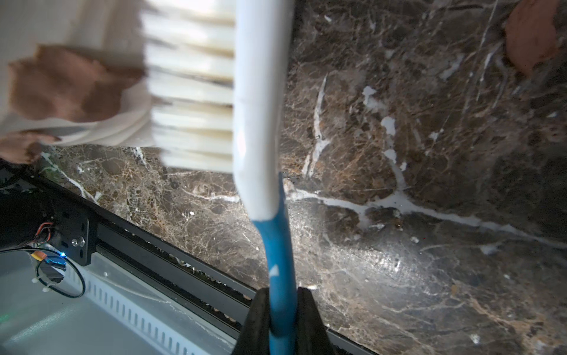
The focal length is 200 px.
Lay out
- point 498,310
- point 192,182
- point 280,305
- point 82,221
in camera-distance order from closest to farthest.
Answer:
1. point 280,305
2. point 498,310
3. point 192,182
4. point 82,221

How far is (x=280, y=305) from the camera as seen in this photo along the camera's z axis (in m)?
0.072

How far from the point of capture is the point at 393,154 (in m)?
0.138

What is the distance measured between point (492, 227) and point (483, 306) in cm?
5.0

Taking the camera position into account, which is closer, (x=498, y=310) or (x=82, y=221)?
(x=498, y=310)

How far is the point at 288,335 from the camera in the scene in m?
0.073

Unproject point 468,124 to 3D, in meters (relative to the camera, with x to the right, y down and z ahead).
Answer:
(0.116, -0.034, 0.123)

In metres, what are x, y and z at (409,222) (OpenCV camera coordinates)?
(0.090, 0.026, 0.139)

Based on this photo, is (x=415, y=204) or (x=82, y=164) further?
(x=82, y=164)

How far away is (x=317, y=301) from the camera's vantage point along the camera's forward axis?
16.7 centimetres

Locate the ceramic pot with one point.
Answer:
[55, 22]

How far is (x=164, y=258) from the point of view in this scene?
22.2 centimetres

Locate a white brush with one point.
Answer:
(260, 92)

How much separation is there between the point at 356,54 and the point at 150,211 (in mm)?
238

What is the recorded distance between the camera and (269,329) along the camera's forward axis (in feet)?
0.236

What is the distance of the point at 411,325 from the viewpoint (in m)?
0.146

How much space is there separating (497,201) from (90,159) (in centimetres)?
38.3

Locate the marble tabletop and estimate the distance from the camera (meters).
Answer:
(399, 153), 0.136 meters

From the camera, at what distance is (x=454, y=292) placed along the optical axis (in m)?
0.135

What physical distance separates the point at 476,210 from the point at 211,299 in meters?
0.230
